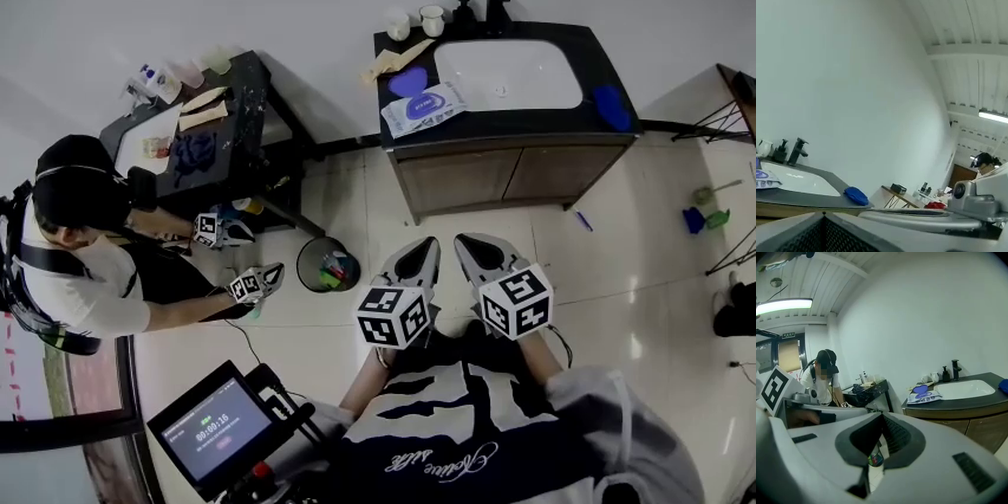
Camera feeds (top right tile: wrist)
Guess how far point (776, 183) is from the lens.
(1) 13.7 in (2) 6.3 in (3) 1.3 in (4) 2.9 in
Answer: (1)
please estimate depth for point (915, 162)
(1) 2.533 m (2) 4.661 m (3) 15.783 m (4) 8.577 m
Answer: (1)
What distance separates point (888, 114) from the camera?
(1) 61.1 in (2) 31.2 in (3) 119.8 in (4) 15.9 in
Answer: (1)
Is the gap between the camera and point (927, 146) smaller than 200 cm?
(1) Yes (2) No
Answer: (2)
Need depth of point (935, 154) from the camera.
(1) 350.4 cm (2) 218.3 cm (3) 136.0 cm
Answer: (1)
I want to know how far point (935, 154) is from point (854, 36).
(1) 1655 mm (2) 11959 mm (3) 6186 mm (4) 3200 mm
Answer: (4)
